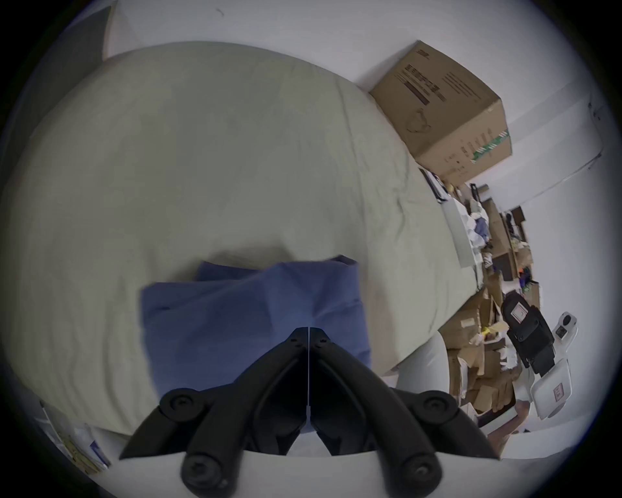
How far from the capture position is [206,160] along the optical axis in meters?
0.207

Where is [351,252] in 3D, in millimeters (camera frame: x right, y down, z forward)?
(62, 4, 277)

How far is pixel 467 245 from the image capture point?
52.9 cm

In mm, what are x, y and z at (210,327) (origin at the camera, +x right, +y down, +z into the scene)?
(-90, 69, 139)

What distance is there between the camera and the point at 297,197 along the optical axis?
259 mm

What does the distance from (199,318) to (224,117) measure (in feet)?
1.032

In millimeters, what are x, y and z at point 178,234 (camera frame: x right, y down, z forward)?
(-145, -16, 166)

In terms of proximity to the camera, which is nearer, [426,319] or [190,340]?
[190,340]

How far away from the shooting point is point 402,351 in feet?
0.899

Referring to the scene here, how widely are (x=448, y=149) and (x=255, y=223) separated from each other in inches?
32.86

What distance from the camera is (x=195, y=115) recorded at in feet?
0.713

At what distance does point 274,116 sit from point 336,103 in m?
0.299

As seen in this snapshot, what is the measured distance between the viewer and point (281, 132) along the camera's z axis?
0.291 m

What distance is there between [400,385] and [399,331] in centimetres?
17.4

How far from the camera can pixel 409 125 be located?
0.633 m

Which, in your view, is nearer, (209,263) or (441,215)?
(209,263)

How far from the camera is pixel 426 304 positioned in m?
0.349

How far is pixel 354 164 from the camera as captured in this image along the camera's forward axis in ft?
1.195

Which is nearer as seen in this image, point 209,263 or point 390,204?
point 209,263

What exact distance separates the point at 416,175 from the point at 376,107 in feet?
1.526

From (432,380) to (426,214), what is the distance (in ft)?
1.490

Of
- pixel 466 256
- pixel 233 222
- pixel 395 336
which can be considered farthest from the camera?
pixel 466 256

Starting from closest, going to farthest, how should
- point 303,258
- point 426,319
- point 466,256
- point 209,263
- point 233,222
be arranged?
point 209,263 < point 233,222 < point 303,258 < point 426,319 < point 466,256
